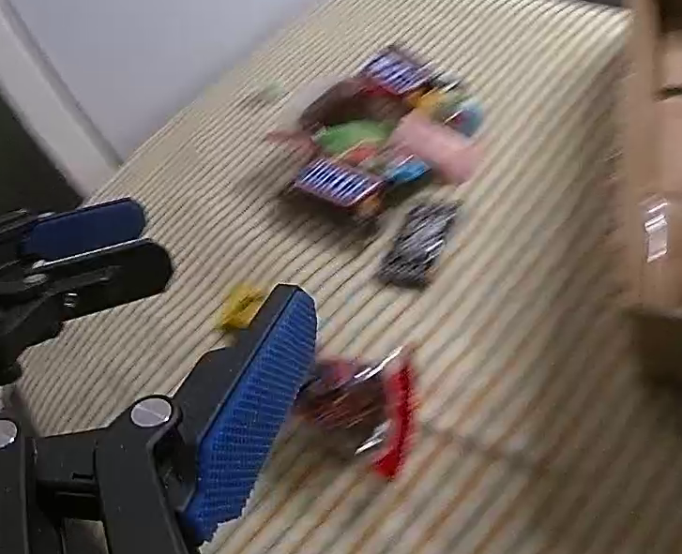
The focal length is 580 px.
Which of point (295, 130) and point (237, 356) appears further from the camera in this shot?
point (295, 130)

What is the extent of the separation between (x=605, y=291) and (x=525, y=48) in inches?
7.48

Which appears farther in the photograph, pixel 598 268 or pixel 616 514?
pixel 598 268

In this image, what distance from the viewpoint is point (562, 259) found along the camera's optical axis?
0.790 ft

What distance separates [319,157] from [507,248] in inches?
4.92

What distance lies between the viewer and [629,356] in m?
0.202

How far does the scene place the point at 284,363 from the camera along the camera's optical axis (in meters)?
0.106

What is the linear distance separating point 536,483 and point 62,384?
0.287 meters

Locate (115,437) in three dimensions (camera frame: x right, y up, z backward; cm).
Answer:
(-3.5, -2.5, -8.0)

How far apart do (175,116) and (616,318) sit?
39.7 cm

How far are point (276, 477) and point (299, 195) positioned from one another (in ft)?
0.517

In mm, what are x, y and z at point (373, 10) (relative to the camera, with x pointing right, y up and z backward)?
(21, 219, -444)

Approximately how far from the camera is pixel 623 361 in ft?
0.665

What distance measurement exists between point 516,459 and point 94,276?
15.9 centimetres

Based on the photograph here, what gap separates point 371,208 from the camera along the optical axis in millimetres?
293

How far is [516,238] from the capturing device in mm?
258

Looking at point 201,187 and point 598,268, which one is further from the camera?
point 201,187

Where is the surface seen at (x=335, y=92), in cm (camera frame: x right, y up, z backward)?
(-0.6, 11.0, -33.9)

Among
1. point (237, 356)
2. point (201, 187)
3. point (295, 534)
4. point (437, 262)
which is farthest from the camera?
point (201, 187)

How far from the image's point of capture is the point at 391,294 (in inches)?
10.68

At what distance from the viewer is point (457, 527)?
0.646ft

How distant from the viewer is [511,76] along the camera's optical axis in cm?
32.4

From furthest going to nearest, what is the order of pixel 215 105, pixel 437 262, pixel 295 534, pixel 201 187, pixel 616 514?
pixel 215 105 → pixel 201 187 → pixel 437 262 → pixel 295 534 → pixel 616 514
